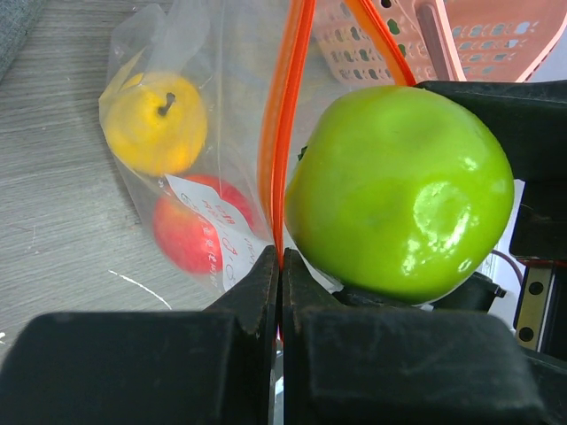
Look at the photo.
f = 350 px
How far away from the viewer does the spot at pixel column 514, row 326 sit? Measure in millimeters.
144 mm.
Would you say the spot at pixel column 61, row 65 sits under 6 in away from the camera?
No.
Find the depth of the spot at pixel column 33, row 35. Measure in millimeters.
247 mm.
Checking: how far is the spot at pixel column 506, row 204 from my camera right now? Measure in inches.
4.5 in.
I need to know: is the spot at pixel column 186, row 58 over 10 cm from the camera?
Yes.
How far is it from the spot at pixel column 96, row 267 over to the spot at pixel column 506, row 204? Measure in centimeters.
31.8 cm.
